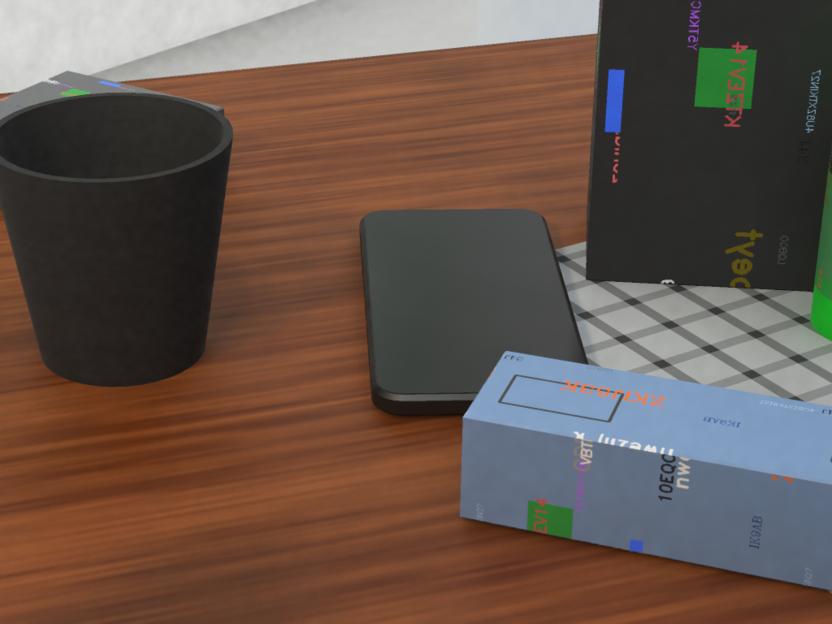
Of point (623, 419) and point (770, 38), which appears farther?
point (770, 38)

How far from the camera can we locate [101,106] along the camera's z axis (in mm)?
644

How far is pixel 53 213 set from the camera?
58.3 centimetres

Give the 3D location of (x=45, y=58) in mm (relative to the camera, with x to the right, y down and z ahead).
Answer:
(-725, -495, 3589)

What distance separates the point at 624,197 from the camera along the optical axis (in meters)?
0.68

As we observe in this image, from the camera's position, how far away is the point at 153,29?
3.79m

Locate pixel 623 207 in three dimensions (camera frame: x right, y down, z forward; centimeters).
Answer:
(7.7, -3.9, 68.2)

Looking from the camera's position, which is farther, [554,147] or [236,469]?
[554,147]

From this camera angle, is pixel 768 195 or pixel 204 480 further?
pixel 768 195

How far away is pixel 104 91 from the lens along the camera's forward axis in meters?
0.79

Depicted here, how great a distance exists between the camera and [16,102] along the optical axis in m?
0.78

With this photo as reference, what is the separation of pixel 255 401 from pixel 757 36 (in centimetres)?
21.8

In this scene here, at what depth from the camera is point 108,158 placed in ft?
2.13

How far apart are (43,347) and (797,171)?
27.7cm

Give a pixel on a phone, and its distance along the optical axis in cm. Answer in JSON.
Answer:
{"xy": [458, 303], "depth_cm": 66.0}

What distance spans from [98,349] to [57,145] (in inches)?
3.11

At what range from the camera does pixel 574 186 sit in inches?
30.79

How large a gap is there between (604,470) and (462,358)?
0.356 feet
